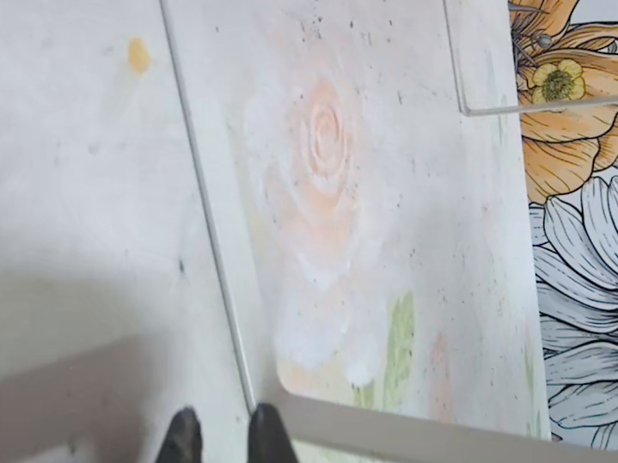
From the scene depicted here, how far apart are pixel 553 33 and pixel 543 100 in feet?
0.255

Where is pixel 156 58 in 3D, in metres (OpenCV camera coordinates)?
(-0.030, -0.031, 0.105)

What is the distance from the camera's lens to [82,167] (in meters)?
0.089

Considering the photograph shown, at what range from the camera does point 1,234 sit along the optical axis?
7.6 cm

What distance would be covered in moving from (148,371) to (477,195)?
0.343 m

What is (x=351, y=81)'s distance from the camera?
20.1 cm

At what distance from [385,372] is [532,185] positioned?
606 mm

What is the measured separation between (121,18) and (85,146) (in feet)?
0.078

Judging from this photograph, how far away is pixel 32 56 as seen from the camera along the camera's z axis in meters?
0.079

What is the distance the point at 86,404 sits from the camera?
9.1 cm

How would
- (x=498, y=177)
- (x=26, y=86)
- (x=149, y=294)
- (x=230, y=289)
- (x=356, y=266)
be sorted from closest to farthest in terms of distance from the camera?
(x=26, y=86) → (x=149, y=294) → (x=230, y=289) → (x=356, y=266) → (x=498, y=177)

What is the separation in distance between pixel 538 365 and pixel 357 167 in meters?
0.524

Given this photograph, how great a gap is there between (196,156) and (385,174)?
126 millimetres

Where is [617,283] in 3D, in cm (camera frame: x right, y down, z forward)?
(34.6, 4.5, 74.2)

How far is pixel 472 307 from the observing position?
0.373 m

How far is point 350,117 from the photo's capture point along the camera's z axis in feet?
0.656

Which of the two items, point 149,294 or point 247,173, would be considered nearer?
point 149,294

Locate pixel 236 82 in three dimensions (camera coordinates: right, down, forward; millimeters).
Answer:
(-17, -33, 132)

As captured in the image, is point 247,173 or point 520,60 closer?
point 247,173

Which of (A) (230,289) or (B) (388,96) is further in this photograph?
(B) (388,96)

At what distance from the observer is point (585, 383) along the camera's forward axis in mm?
767

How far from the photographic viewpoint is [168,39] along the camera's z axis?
4.27 inches

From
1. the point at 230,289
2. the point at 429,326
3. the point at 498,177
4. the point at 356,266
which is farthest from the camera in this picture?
the point at 498,177
